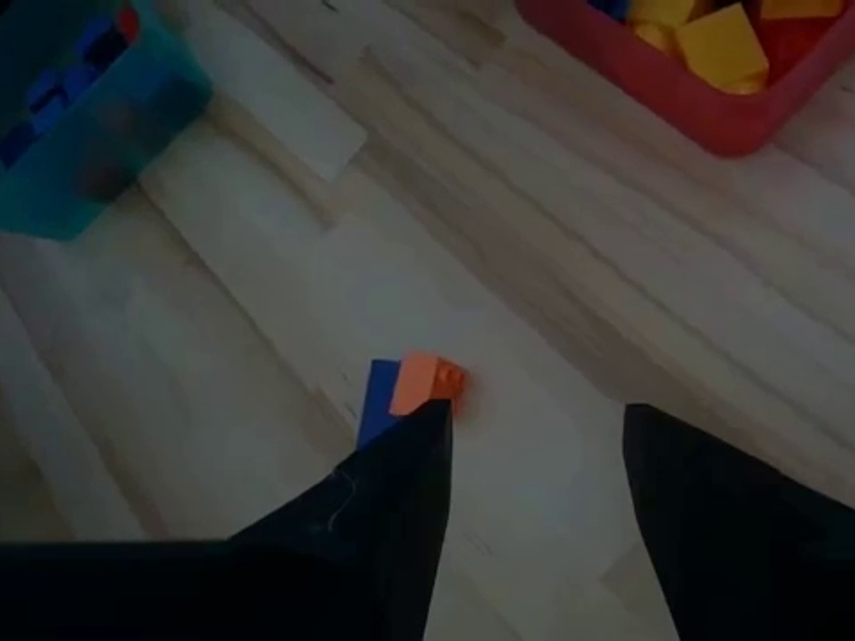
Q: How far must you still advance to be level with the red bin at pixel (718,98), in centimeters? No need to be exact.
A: 16
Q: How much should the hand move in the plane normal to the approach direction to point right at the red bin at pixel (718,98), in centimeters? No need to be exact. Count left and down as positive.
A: -8, -6
